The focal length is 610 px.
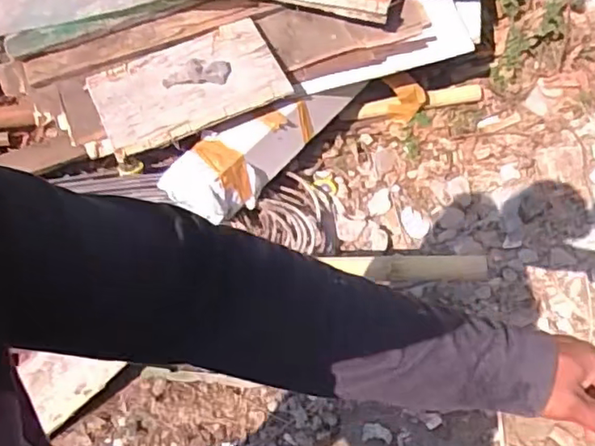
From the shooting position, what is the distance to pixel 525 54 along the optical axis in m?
1.954

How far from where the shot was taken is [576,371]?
1.567 feet

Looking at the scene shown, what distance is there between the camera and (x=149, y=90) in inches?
64.13

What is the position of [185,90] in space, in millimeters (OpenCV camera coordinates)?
(-291, -343, 1591)

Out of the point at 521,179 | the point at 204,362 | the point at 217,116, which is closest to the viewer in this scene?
the point at 204,362

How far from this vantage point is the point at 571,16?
1945 mm

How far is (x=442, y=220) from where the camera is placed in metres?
1.703

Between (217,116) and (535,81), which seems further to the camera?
(535,81)

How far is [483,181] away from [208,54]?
860 millimetres

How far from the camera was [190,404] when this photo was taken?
1.479 meters

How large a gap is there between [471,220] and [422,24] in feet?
1.836

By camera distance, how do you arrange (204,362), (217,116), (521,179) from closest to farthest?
(204,362)
(217,116)
(521,179)

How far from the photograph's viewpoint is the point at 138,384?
4.890 feet

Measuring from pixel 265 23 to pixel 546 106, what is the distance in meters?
0.904

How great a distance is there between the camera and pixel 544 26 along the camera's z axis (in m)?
1.925

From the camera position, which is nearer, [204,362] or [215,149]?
[204,362]

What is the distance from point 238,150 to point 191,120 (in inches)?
5.50

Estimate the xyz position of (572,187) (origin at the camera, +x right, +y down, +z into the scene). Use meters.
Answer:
(0.790, -0.101, 1.757)

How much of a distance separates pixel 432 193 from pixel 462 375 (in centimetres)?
133.4

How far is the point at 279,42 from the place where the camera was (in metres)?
1.758

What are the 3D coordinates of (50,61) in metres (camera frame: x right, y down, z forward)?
(-0.676, -0.441, 1.676)

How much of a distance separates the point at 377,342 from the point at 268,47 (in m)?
1.329
